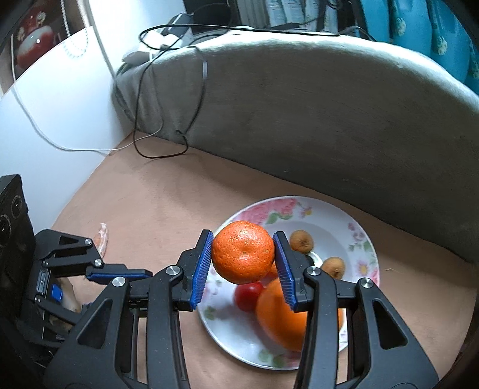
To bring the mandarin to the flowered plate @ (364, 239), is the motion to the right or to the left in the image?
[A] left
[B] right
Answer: B
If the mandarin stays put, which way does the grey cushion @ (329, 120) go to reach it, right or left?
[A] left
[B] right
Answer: A
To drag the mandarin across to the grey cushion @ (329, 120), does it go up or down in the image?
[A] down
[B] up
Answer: B
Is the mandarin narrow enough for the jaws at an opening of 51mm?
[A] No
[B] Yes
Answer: B
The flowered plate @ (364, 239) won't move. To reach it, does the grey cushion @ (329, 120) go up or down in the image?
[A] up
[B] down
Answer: B
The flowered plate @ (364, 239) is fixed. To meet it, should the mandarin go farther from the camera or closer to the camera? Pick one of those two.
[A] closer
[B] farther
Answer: B
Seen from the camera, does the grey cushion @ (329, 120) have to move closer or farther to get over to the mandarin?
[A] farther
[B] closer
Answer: B
